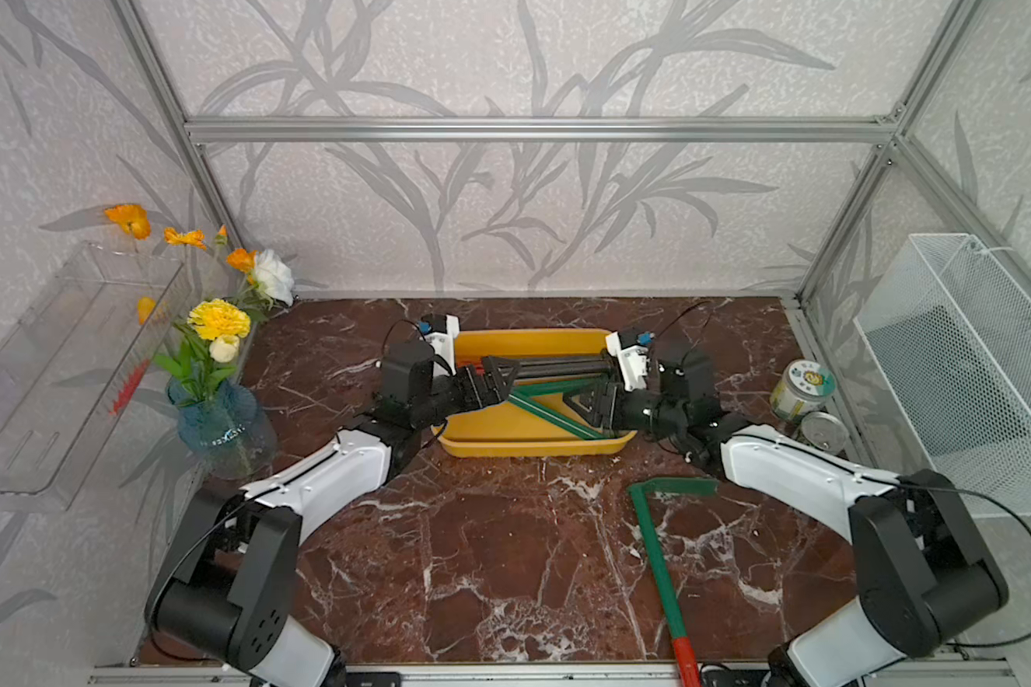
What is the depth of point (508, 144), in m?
1.01
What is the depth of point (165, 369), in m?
0.86
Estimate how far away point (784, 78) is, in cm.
92.4
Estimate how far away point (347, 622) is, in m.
0.82
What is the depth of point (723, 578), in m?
0.86
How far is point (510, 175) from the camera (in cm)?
105.7
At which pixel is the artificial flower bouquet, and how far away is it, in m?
(221, 317), 0.772 m
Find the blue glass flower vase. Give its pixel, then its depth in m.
(224, 430), 0.881 m
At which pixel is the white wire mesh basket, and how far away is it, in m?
(1028, 440), 0.608 m
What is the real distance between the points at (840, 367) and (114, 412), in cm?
123.9
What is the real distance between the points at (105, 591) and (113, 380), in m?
0.37
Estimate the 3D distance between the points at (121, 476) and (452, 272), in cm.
69.3
